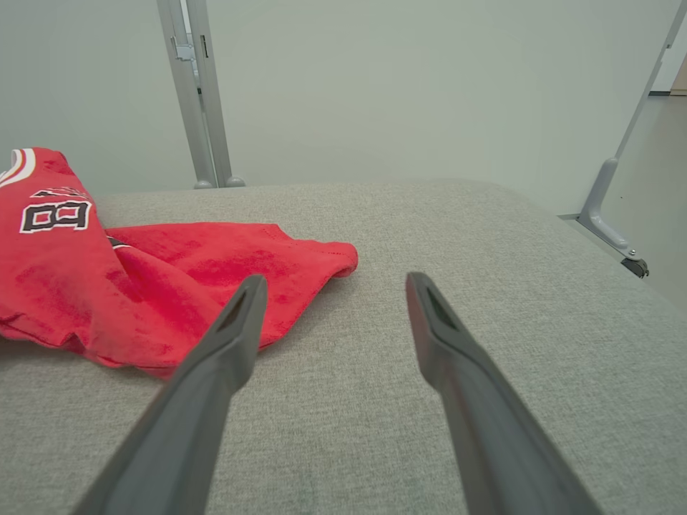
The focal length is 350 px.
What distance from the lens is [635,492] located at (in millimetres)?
168

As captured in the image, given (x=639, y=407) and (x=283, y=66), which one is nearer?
(x=639, y=407)

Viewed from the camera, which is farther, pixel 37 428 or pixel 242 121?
pixel 242 121

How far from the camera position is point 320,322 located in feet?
0.766

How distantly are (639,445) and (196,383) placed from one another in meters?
0.231

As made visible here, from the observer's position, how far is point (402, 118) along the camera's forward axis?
0.702m

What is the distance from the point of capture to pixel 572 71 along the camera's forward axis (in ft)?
2.337

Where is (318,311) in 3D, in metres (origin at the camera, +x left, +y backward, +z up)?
(0.017, -0.241, -0.037)

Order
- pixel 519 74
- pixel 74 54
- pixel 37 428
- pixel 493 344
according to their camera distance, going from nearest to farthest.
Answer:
pixel 37 428, pixel 493 344, pixel 74 54, pixel 519 74

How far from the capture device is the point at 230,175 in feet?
2.291

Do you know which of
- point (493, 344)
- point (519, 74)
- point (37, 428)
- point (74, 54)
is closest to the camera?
point (37, 428)

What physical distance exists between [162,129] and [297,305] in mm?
554

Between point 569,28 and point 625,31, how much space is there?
0.127 meters

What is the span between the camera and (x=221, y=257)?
0.238 metres

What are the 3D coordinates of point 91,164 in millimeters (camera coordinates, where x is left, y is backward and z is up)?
(461, -615, 170)

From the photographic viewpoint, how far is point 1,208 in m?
0.222

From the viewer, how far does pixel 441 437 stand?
183 mm

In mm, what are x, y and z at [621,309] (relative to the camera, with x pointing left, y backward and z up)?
(-211, -275, -39)

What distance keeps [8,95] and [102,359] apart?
620 millimetres

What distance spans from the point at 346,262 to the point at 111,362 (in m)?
0.151

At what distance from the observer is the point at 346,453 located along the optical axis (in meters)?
0.172

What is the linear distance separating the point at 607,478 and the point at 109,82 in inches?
29.46

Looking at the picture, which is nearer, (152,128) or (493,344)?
(493,344)
